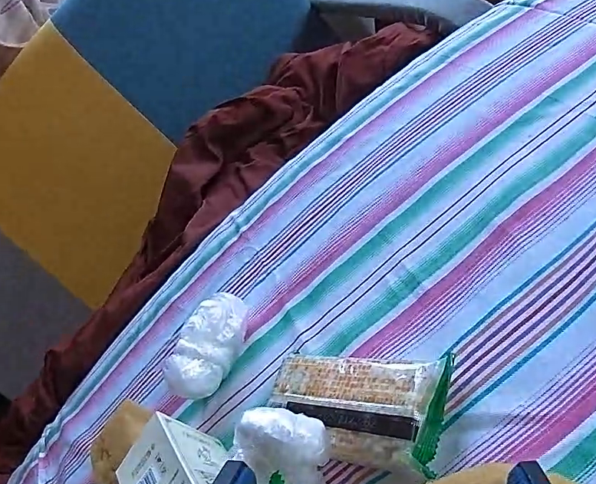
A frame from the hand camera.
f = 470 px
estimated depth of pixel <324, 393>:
9 in.
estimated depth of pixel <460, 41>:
15 in.
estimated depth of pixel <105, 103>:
33 in.
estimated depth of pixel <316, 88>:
24 in.
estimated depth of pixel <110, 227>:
36 in.
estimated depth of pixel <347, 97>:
22 in.
